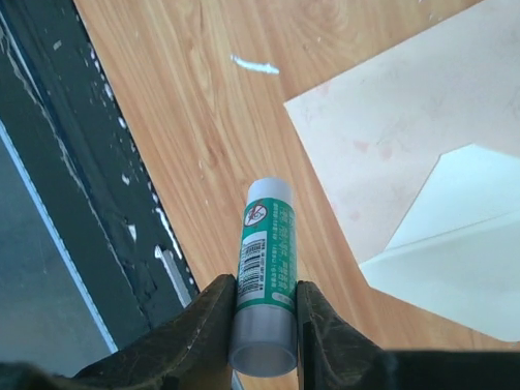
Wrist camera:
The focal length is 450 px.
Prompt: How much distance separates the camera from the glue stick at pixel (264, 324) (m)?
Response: 0.121 m

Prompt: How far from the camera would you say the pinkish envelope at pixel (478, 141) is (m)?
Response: 0.236 m

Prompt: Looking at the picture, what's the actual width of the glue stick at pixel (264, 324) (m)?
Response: 0.017 m

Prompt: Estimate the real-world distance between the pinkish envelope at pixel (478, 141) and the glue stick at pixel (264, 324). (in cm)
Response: 17.5 cm

